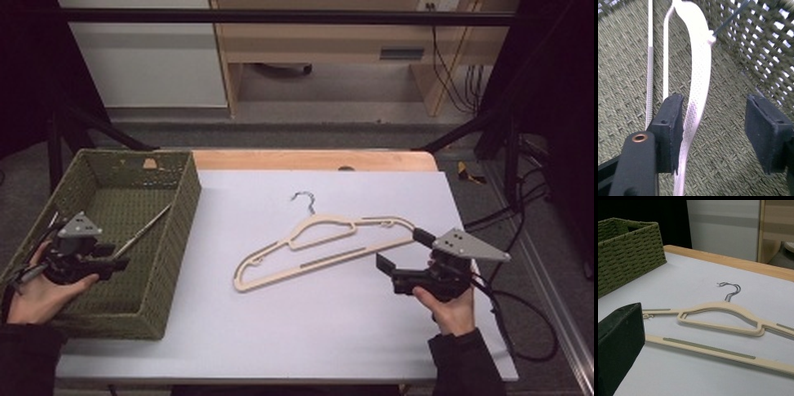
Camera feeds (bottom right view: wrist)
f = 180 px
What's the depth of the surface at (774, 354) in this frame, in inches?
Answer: 10.1
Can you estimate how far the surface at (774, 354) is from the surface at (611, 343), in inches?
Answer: 9.9
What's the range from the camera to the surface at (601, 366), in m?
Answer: 0.060
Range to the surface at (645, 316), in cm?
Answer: 36.8
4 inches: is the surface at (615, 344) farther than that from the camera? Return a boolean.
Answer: False
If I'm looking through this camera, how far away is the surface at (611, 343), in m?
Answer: 0.065
